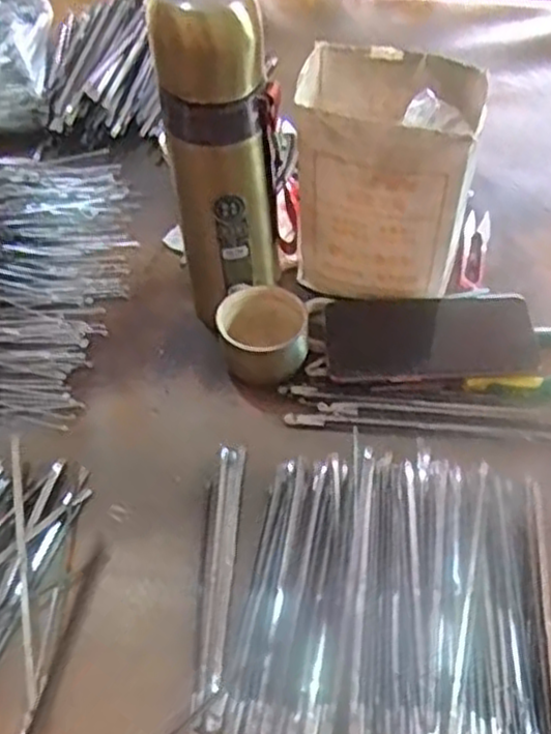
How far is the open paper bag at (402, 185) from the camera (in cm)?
55.9
